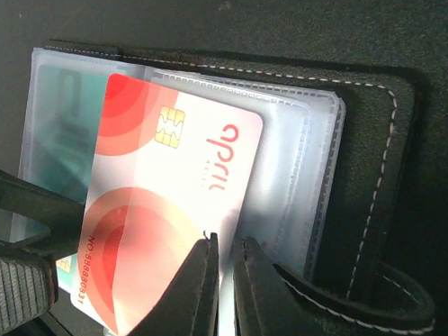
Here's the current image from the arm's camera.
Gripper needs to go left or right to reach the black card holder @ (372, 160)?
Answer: Easy: right.
